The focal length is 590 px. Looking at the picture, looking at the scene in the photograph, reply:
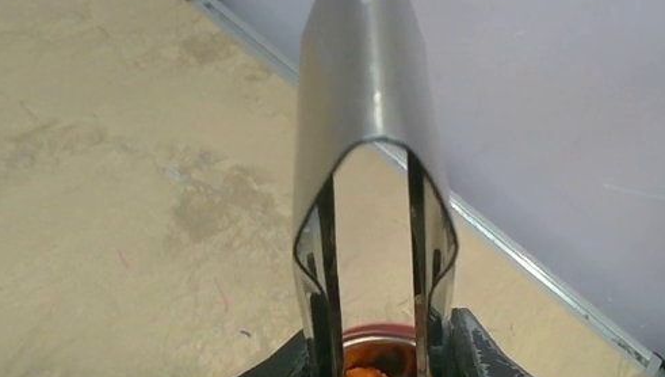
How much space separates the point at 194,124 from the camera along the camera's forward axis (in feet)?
1.76

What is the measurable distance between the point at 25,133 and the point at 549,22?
416mm

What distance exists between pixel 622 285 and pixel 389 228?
8.87 inches

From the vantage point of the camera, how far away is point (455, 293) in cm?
47.5

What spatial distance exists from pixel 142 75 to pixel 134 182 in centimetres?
12.4

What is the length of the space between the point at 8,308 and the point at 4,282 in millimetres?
20

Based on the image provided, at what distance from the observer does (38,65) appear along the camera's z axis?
543mm

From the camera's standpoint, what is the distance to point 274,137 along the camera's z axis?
543mm

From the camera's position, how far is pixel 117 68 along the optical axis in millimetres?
560

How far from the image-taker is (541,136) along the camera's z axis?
0.49m

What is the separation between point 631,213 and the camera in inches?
18.34

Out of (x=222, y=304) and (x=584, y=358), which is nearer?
(x=222, y=304)

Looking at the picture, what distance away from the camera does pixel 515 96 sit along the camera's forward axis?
0.49 m

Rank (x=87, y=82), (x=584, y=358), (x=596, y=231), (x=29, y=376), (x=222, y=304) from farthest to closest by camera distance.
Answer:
(x=87, y=82)
(x=596, y=231)
(x=584, y=358)
(x=222, y=304)
(x=29, y=376)

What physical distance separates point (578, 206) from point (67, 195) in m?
0.42

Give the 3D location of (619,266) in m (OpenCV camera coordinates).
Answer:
(0.262, 0.071, 0.498)

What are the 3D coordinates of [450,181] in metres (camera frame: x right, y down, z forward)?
(0.121, -0.008, 0.589)

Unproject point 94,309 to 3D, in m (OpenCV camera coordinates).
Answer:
(-0.156, 0.081, 0.413)

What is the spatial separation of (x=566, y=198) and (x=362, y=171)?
0.19 m

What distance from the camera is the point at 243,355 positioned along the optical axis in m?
0.41

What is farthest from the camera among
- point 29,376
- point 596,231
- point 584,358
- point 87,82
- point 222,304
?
point 87,82

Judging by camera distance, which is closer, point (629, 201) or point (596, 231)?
point (629, 201)
